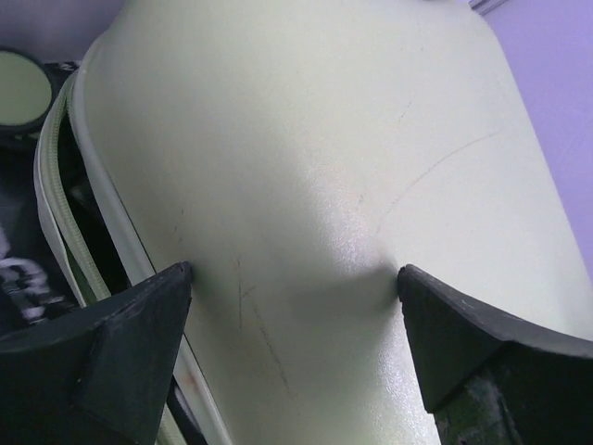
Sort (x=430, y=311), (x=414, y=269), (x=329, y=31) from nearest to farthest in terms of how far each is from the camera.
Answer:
(x=430, y=311) < (x=414, y=269) < (x=329, y=31)

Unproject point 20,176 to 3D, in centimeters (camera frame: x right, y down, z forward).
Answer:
(-19.7, -3.5, 25.4)

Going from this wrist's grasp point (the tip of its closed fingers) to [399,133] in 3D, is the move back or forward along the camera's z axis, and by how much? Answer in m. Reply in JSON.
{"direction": "forward", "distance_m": 0.030}

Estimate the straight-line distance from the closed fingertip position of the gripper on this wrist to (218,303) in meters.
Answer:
0.034

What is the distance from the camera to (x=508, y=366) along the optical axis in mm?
69

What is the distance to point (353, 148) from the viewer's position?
158mm

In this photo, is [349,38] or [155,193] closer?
[155,193]

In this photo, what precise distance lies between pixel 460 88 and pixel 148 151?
187mm

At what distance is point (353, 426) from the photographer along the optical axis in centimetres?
14.3

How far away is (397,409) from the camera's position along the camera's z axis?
146 mm

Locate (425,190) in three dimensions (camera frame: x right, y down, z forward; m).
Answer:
(0.064, -0.018, 0.180)

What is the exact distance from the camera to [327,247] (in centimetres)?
14.1

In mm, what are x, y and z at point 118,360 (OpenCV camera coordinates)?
(-43, 32, 86)

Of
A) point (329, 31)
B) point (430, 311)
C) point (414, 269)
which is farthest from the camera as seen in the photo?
point (329, 31)

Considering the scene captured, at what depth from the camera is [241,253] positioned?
0.144 metres

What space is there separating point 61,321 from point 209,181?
0.075m

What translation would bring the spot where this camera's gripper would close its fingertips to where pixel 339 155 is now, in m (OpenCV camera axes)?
(0.020, -0.049, 0.003)

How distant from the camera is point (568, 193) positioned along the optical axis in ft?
2.314

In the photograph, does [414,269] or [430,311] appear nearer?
[430,311]

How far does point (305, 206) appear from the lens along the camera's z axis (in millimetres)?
142

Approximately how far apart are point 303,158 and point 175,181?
53 mm

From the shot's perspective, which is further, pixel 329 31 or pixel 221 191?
pixel 329 31

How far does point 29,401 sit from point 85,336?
0.053 ft

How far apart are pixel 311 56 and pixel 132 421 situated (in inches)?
5.94

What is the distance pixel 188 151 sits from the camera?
0.146 m

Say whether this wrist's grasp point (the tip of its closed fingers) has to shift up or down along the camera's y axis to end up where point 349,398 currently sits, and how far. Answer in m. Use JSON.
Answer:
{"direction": "down", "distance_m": 0.050}

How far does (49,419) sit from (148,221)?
101mm
